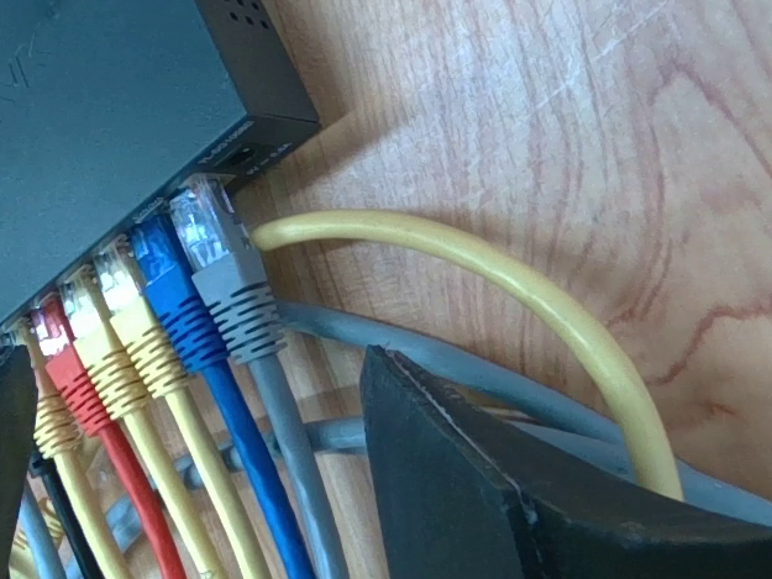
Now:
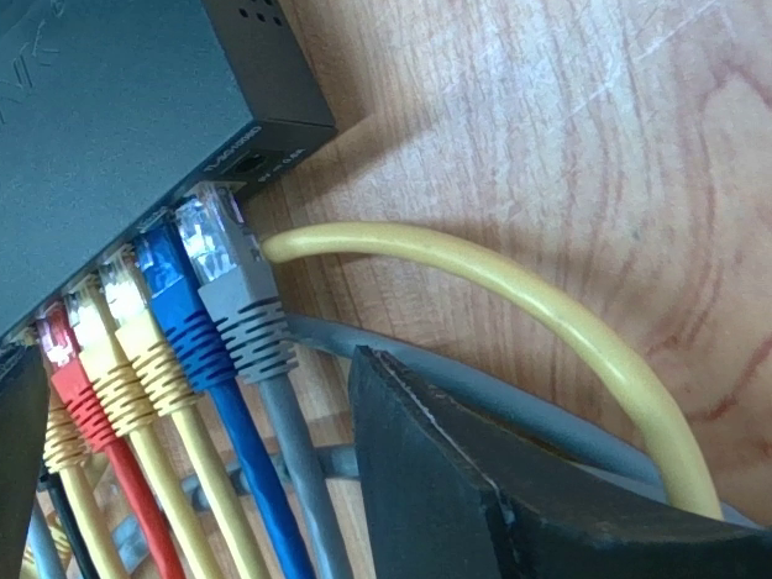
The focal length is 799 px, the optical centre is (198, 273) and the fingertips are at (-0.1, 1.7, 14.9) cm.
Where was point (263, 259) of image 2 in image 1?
[253, 247]
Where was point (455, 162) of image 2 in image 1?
[430, 154]
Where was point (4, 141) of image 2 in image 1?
out of view
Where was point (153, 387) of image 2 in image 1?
[147, 370]
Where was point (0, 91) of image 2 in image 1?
out of view
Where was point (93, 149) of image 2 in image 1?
[89, 145]
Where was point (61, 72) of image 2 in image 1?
[57, 71]
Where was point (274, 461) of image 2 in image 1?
[266, 437]
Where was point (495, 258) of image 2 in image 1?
[474, 241]
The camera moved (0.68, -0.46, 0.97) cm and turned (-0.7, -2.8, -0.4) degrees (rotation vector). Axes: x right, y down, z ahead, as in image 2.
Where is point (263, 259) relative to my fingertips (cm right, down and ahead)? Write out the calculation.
Same point in image 1: (253, 247)
Lens distortion: small
Corrected for the turn = (253, 247) rotated by (0.7, 2.8, 0.4) degrees = (293, 238)
Shift in x = 293 - 263 = 30 px
Pixels from centre = 293 - 198 = 95 px
Depth = (focal length * move right - pixels from centre * move ahead) / shift = (799 * 0.68 - 95 * 0.97) / 30 = (543.32 - 92.15) / 30 = 451.17 / 30 = 15.0 cm
Right of the camera = (x - centre x) * depth / focal length = (263 - 198) * 15.0 / 799 = 1.2 cm
Down from the camera = (y - centre y) * depth / focal length = (259 - 273) * 15.0 / 799 = -0.3 cm
From the fingertips = (right, down, depth) - fingertips = (1.2, -0.3, 15.0) - (-0.1, 1.7, 14.9) = (1.3, -2.0, 0.1) cm
Between the fingers? no
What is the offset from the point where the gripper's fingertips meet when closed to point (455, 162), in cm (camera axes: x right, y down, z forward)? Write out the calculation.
Same point in image 1: (430, 154)
Lens distortion: small
Corrected for the turn = (430, 154) rotated by (0.7, 2.8, 0.4) degrees = (474, 144)
Shift in x = 474 - 455 = 19 px
Pixels from centre = 474 - 198 = 276 px
Depth = (focal length * move right - pixels from centre * move ahead) / shift = (799 * 0.68 - 276 * 0.97) / 19 = (543.32 - 267.72) / 19 = 275.6 / 19 = 14.5 cm
Right of the camera = (x - centre x) * depth / focal length = (455 - 198) * 14.5 / 799 = 4.7 cm
Down from the camera = (y - centre y) * depth / focal length = (162 - 273) * 14.5 / 799 = -2.0 cm
From the fingertips = (right, down, depth) - fingertips = (4.7, -2.0, 14.5) - (-0.1, 1.7, 14.9) = (4.8, -3.7, -0.4) cm
Between the fingers? no
